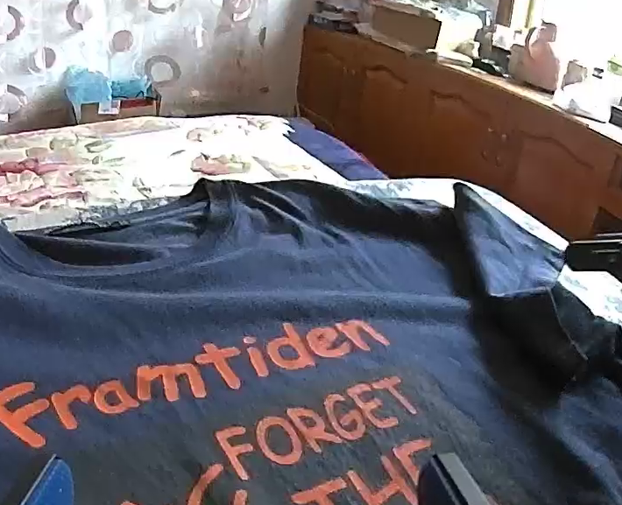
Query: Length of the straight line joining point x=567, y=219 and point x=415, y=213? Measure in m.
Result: Straight line: 1.191 m.
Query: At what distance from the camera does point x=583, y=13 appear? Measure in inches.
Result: About 66.4 in from the camera.
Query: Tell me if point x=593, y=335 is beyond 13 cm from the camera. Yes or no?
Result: Yes.
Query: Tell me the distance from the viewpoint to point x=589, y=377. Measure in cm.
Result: About 28.0 cm.
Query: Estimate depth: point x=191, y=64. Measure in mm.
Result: Estimated at 2053 mm.
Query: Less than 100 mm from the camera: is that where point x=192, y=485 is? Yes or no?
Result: No.
